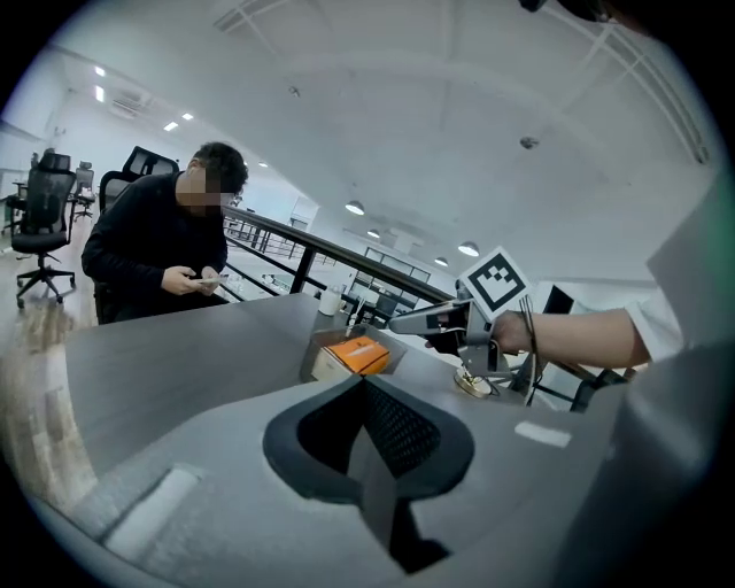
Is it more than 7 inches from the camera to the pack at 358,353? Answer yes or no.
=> yes
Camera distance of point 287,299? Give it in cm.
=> 63.7
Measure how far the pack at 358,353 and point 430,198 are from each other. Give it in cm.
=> 451.8
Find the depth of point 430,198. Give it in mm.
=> 3796
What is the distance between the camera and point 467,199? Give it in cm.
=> 322.6
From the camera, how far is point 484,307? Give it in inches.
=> 6.7
